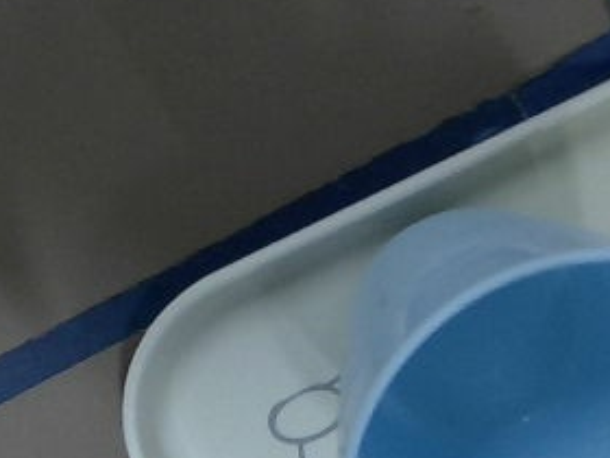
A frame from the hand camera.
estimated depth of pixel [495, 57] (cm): 22.0
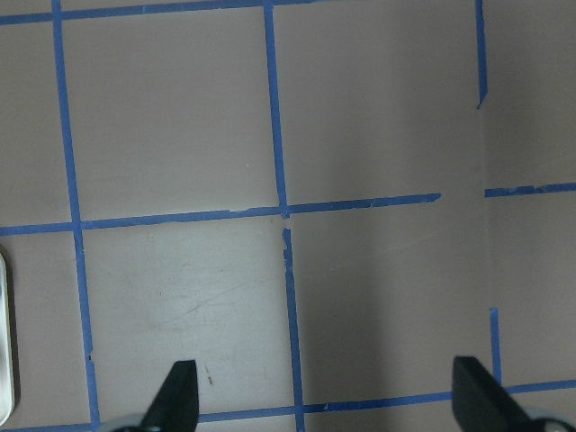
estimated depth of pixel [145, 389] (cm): 49.3
